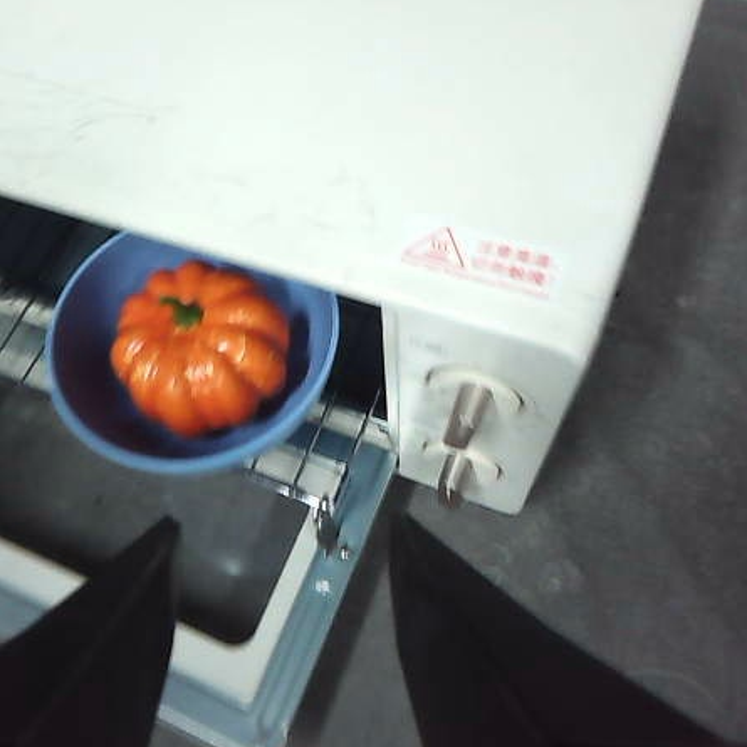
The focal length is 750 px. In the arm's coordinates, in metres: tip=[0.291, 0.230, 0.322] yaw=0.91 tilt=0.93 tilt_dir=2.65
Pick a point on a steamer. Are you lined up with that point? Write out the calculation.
Steamer: at (286, 108)
Spot straight below the gripper: (404, 728)
Gap right in the picture ≈ -0.017 m
Gap up in the picture ≈ 0.192 m
Picture right, in the arm's axes = (cos(yaw), sin(yaw)) = (cos(0.91), sin(0.91)) = (0.614, 0.790)
Picture up, in the arm's axes = (-sin(yaw), cos(yaw)) = (-0.790, 0.614)
Move = gap right · picture right + gap up · picture up = -0.017 · (0.614, 0.790) + 0.192 · (-0.790, 0.614) = (-0.162, 0.104) m
New position = tip + move = (0.291, 0.230) + (-0.162, 0.104) = (0.129, 0.334) m
Length of the move = √((-0.162)² + 0.104²) = 0.193 m
Lined up (within 0.02 m)? 0.193 ≥ 0.02, so no
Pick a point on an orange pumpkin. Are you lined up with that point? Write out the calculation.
Orange pumpkin: at (198, 343)
Spot straight below the gripper: (404, 728)
Gap right in the picture ≈ -0.068 m
Gap up in the picture ≈ 0.135 m
Picture right, in the arm's axes = (cos(yaw), sin(yaw)) = (cos(0.91), sin(0.91)) = (0.614, 0.790)
Picture up, in the arm's axes = (-sin(yaw), cos(yaw)) = (-0.790, 0.614)
Move = gap right · picture right + gap up · picture up = -0.068 · (0.614, 0.790) + 0.135 · (-0.790, 0.614) = (-0.148, 0.029) m
New position = tip + move = (0.291, 0.230) + (-0.148, 0.029) = (0.143, 0.259) m
Length of the move = √((-0.148)² + 0.029²) = 0.151 m
Lined up (within 0.02 m)? 0.151 ≥ 0.02, so no
